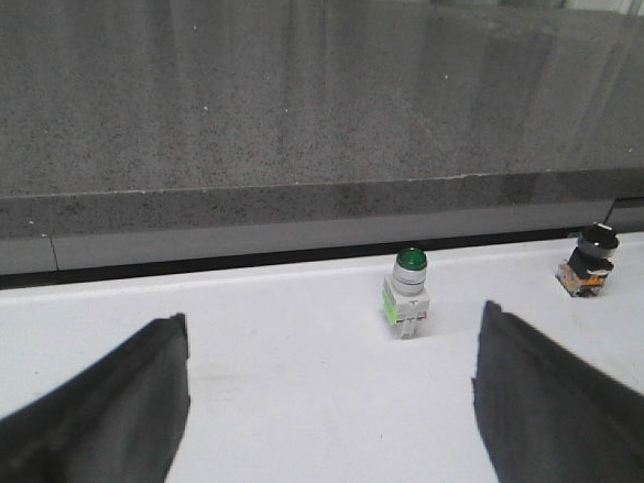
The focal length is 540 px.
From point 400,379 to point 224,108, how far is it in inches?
13.46

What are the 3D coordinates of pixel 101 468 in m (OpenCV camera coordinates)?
(-0.032, 0.033, 0.080)

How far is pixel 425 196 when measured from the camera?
51.8cm

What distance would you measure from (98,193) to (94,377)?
385 mm

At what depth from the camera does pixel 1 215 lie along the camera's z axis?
16.86 inches

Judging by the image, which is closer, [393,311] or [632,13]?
[393,311]

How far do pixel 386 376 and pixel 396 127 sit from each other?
0.927ft

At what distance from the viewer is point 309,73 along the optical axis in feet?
2.291

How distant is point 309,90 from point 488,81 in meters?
0.261

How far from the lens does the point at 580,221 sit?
0.623 metres

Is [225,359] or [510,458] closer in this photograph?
[510,458]

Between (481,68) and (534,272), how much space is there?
35.3 cm

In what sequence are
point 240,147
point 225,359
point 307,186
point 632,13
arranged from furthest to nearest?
point 632,13
point 240,147
point 307,186
point 225,359

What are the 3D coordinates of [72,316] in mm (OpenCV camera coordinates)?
(-208, 62, 460)

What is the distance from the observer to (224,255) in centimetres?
51.3

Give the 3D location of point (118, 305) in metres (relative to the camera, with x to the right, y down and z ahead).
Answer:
(-0.176, 0.055, 0.475)

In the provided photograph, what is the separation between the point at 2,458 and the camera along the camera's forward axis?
6.4 centimetres

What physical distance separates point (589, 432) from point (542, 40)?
99.5 cm

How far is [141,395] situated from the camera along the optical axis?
0.093m

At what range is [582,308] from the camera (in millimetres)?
526

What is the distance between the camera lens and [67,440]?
7.1 centimetres

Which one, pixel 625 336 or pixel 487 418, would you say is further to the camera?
pixel 625 336

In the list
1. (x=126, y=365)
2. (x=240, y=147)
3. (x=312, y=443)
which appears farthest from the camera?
(x=240, y=147)
